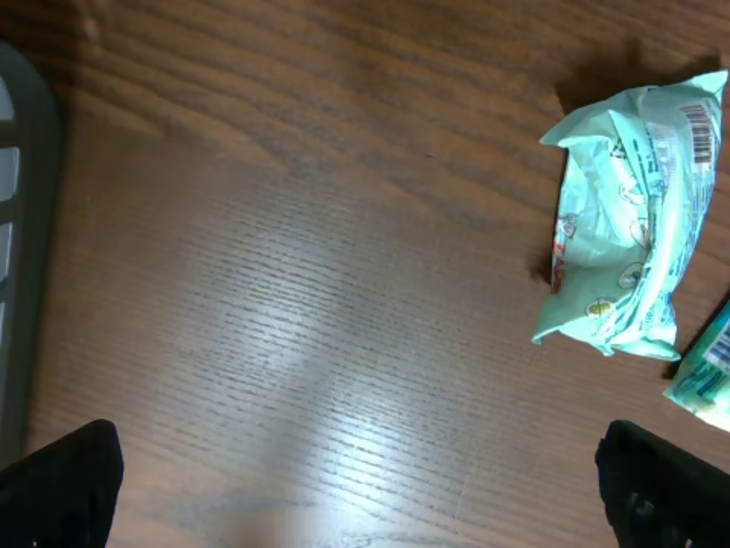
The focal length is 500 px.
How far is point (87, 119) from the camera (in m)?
0.233
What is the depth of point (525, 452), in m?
0.271
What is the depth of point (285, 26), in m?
0.215
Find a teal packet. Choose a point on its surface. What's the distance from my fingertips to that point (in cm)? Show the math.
Where the fingertips would meet: pixel (351, 450), depth ~ 9.5 cm
Teal packet: pixel (642, 139), depth ~ 18.2 cm
Forward = object depth - fingertip depth = 18.2 - 9.5 = 8.7 cm
Right of the fingertips ~ 10.7 cm
Down from the fingertips ~ -8.4 cm
Total distance = sqrt(forward**2 + right**2 + down**2) = sqrt(8.7**2 + 10.7**2 + (-8.4)**2) = 16.1 cm
